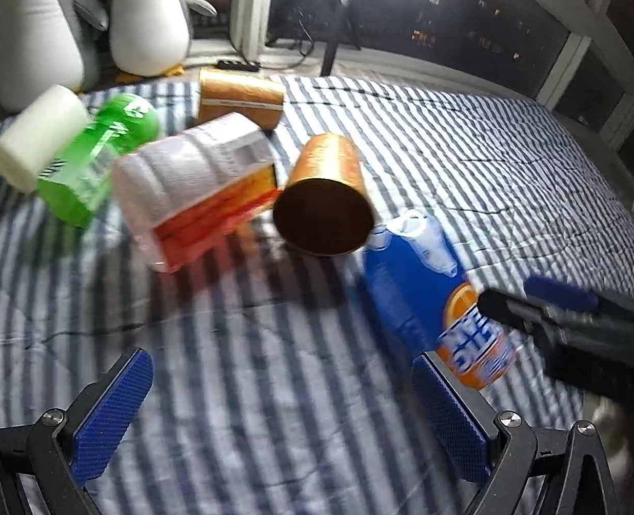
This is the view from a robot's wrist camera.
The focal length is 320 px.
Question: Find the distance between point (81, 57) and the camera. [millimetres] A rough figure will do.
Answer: 279

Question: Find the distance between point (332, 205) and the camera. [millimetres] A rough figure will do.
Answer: 247

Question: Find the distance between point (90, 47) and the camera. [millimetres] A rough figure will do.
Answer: 285

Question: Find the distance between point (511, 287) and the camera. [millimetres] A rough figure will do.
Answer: 278

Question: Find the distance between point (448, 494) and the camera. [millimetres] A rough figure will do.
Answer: 163

